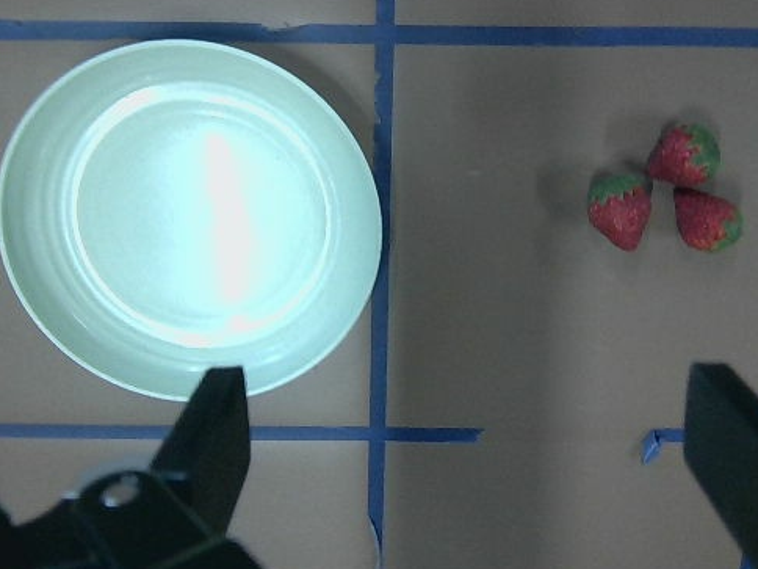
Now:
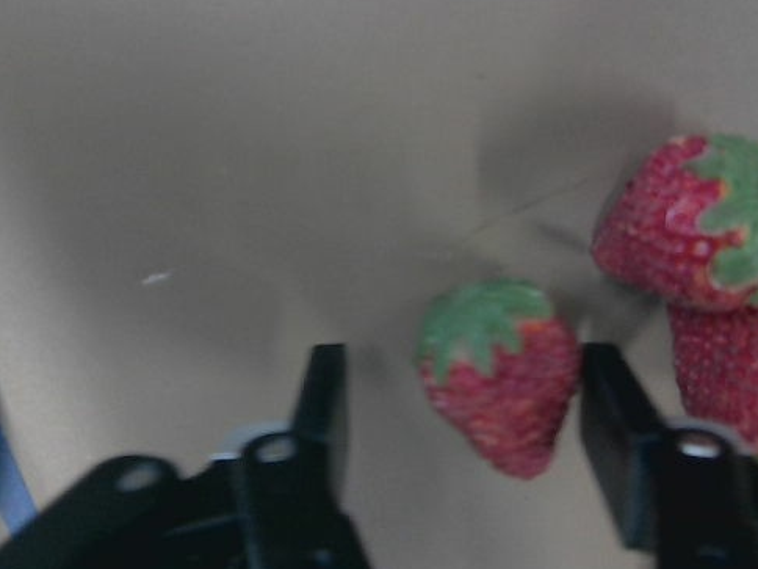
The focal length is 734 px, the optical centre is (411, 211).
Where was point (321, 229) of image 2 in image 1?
[544, 154]
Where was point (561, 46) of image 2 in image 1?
[638, 91]
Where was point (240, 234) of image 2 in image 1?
[513, 154]
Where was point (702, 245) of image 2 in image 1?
[687, 151]
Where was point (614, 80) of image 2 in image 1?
[656, 104]
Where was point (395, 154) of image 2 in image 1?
[576, 126]
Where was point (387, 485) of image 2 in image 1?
[549, 283]
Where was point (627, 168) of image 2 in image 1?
[659, 138]
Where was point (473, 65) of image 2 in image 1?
[608, 95]
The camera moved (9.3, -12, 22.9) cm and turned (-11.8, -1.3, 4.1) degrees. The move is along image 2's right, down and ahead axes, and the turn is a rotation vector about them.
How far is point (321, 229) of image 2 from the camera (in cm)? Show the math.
In image 1: (544, 154)
Lens distortion: small
With the camera's turn undone = (544, 154) rotated by (11.8, 1.3, -4.1) degrees = (557, -14)
Parallax in y = -14 - 229 = -243 px
Pixels from centre = -14 - 211 = -225 px
Depth = (focal length × move down - pixels from centre × move ahead) / parallax = (734 × (-12) - (-225) × 22.9) / (-243) = (-8808 - (-5152.5)) / (-243) = -3655.5 / (-243) = 15.0 cm
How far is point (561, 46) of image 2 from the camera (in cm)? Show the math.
In image 1: (638, 91)
Lens distortion: small
With the camera's turn undone = (638, 91) rotated by (11.8, 1.3, -4.1) degrees = (655, -92)
Parallax in y = -92 - 46 = -138 px
Pixels from centre = -92 - 211 = -303 px
Depth = (focal length × move down - pixels from centre × move ahead) / parallax = (734 × (-12) - (-303) × 22.9) / (-138) = (-8808 - (-6938.7)) / (-138) = -1869.3 / (-138) = 13.5 cm
